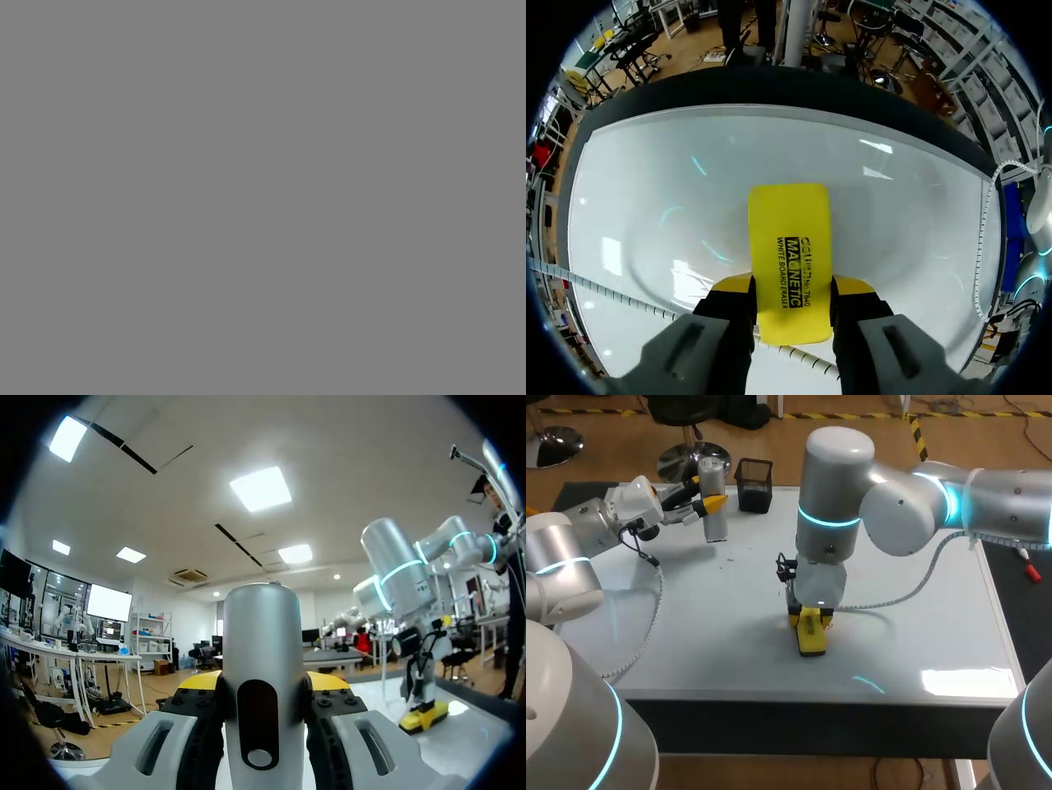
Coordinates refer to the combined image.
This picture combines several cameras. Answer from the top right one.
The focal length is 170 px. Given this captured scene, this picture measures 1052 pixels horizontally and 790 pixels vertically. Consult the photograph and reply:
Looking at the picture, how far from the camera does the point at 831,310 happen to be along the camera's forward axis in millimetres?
81

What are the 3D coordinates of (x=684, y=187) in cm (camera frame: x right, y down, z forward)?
(-9.3, -1.2, 12.8)

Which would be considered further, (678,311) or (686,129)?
(686,129)

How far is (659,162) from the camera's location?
0.423ft

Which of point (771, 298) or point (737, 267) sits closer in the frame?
point (771, 298)

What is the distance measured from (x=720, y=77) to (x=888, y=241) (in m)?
0.252

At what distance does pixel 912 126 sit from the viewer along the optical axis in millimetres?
164

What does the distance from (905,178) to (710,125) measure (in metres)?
0.199

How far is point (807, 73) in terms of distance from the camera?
16.3cm

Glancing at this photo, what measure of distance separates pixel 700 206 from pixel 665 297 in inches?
3.69

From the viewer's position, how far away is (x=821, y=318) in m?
0.084

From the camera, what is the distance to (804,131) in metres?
0.145

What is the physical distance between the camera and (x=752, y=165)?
136 millimetres

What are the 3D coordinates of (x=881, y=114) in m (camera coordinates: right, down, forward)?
(0.101, -0.098, 0.161)

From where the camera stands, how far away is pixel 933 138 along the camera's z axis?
0.166 meters

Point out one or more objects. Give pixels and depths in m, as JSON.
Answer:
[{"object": "yellow eraser", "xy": [789, 231], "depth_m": 0.092}]

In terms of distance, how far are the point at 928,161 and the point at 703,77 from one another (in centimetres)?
29.5

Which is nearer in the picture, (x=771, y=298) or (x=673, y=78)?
(x=771, y=298)
